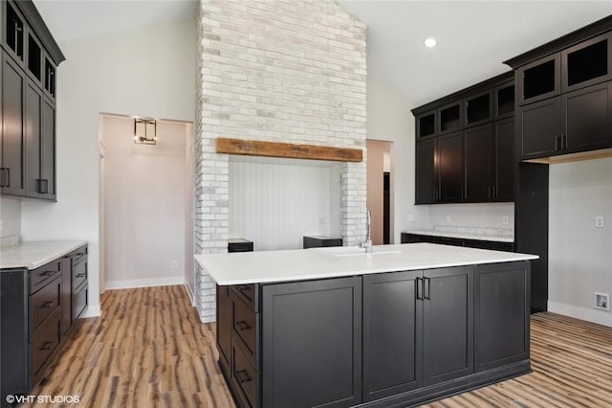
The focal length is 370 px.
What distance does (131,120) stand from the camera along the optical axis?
583 centimetres

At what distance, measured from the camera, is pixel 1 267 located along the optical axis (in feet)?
7.16

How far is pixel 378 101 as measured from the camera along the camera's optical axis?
19.6ft

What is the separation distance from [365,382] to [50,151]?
381cm

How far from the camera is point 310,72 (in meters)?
4.61

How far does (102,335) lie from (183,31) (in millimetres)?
3617

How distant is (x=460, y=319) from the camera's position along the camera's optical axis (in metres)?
2.45

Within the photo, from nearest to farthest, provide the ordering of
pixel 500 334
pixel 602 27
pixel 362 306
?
pixel 362 306 < pixel 500 334 < pixel 602 27

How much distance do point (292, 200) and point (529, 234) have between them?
2961 mm

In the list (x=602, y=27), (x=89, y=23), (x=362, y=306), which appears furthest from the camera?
(x=89, y=23)

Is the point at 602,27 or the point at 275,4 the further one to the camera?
the point at 275,4

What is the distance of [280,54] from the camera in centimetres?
445

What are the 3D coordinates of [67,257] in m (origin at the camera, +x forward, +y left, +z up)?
(3.22, 2.08, -0.46)

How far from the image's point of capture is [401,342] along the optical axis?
2.25m

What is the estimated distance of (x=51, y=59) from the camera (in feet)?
12.3

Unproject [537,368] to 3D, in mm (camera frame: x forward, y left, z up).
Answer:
(2830, -1775, -1255)

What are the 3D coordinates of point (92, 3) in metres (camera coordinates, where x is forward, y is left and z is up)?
(3.62, 2.09, 1.96)

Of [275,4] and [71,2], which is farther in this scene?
[275,4]

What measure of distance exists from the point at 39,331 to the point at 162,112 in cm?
284

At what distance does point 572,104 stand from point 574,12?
87cm

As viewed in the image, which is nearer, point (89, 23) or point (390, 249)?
point (390, 249)

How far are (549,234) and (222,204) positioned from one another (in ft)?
12.5

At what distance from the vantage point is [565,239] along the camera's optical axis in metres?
4.20
